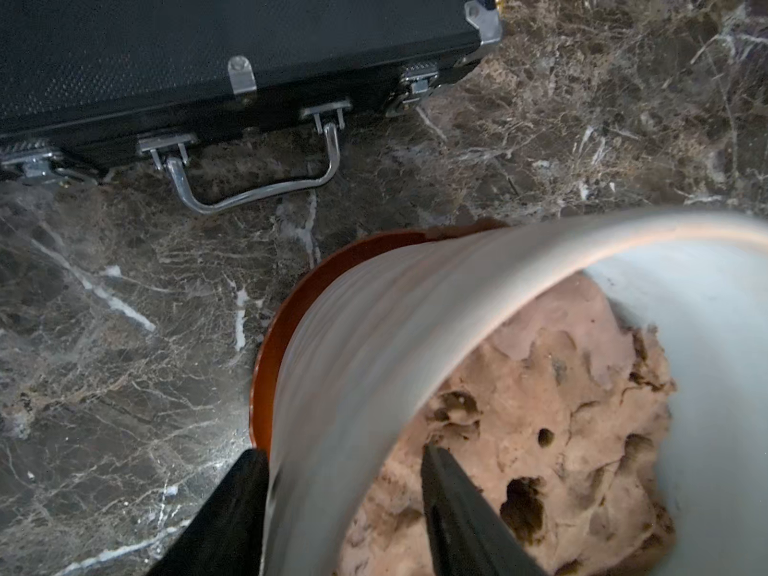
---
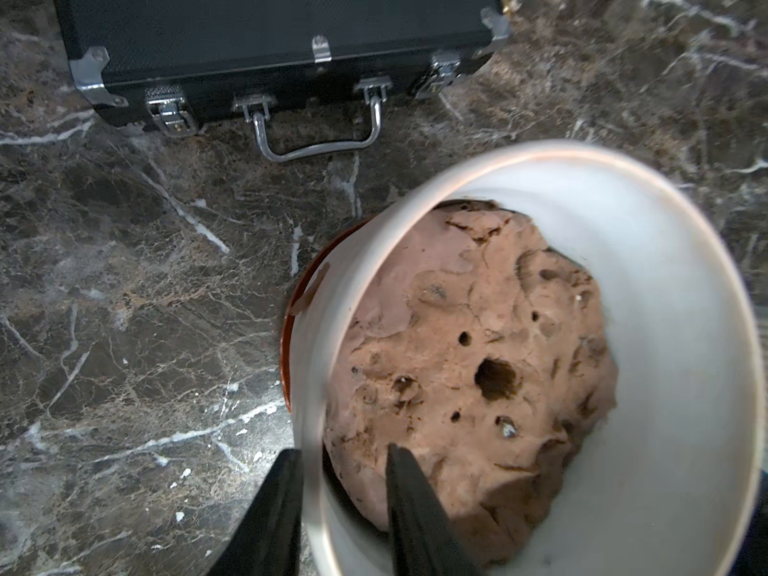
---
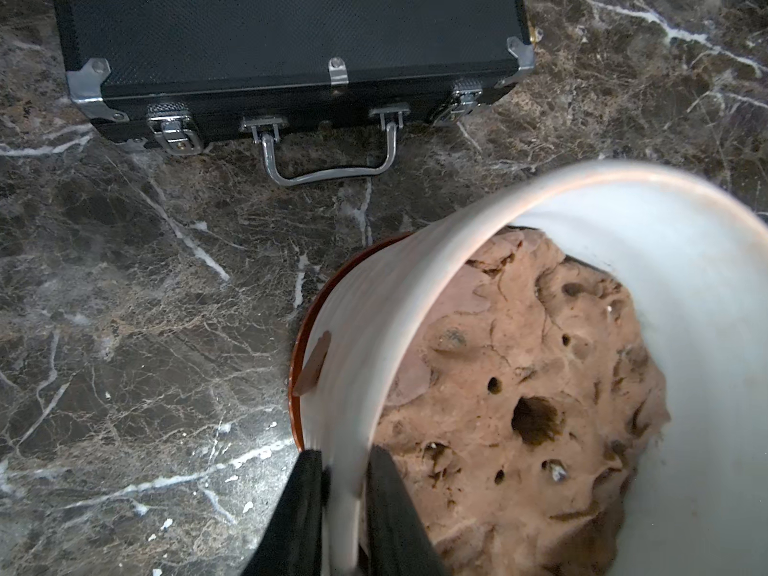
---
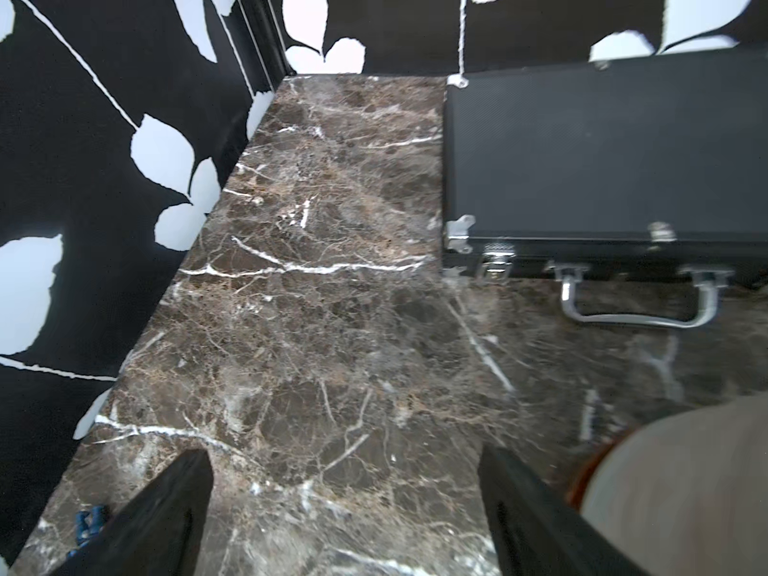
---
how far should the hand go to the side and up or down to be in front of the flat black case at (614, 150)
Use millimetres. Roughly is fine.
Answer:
Aligning the claw with the flat black case at (614, 150) in the gripper frame takes 229 mm to the right and 56 mm up.
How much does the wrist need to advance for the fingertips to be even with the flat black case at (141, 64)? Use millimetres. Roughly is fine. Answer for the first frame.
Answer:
Moving straight along its axis, the tool tip reaches the level of the flat black case at (141, 64) after 112 mm.
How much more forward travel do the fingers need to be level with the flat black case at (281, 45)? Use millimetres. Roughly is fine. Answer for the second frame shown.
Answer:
In the gripper's forward direction, the gap from the tips to the flat black case at (281, 45) measures 192 mm.
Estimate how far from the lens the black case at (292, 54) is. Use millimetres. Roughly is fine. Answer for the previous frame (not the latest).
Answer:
Judging by eye, the black case at (292, 54) is 199 mm from the camera.
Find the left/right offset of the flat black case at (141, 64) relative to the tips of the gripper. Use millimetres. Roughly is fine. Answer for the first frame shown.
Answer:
The off-center distance of the flat black case at (141, 64) from the gripper centerline is 93 mm to the left.
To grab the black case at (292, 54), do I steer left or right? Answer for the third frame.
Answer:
To line up with the black case at (292, 54), the gripper must shift left.
